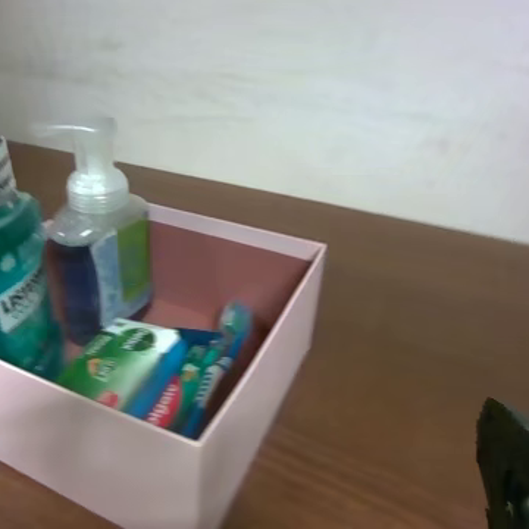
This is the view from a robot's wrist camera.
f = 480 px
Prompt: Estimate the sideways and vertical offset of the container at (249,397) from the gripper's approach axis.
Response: right by 0.020 meters, then down by 0.086 meters

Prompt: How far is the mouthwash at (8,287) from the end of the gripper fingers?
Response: 0.203 meters

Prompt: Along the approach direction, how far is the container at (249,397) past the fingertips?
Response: 0.114 meters

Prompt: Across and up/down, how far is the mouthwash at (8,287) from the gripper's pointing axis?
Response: left by 0.112 meters, then down by 0.051 meters

